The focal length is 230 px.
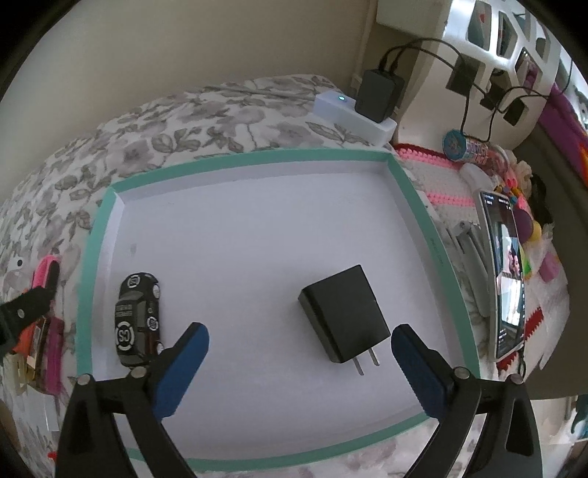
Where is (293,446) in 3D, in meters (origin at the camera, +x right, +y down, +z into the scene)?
(-0.003, 0.127, 0.115)

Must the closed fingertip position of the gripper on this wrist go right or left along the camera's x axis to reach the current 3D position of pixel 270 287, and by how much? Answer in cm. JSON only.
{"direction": "left", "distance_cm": 2.1}

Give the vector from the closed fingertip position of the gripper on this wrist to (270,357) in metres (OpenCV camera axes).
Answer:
(-0.020, 0.030, 0.013)

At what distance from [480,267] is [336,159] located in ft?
0.640

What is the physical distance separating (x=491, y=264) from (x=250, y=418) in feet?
0.752

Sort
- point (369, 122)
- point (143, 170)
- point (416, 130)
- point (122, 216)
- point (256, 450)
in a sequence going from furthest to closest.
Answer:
point (416, 130)
point (369, 122)
point (143, 170)
point (122, 216)
point (256, 450)

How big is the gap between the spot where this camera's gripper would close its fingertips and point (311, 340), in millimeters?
30

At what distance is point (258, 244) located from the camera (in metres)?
0.178

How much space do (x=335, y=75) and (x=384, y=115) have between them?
12.25 inches

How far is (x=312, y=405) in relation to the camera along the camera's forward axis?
130 mm

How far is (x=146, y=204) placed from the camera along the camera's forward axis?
0.186m

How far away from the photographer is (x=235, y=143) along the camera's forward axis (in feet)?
0.777

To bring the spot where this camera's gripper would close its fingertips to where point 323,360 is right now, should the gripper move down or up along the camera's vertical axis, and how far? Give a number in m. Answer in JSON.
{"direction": "down", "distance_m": 0.033}

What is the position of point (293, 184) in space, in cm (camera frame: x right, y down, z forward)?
(-0.4, -7.1, 20.9)

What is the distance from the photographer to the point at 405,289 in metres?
0.172

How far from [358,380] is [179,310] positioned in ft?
0.457

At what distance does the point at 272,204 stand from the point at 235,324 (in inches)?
4.21

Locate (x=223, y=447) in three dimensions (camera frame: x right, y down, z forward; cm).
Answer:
(-5.2, 13.0, 10.9)

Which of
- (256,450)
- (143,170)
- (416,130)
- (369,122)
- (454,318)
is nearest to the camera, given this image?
(256,450)

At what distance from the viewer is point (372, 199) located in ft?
0.691

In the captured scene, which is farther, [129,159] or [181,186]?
[129,159]

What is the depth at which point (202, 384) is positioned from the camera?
12.8cm

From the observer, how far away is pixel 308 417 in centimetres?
12.6

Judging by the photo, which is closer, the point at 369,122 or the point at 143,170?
the point at 143,170

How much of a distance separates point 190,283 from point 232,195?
90 millimetres

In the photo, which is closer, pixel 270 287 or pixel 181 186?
pixel 270 287

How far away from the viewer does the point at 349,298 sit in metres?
0.134
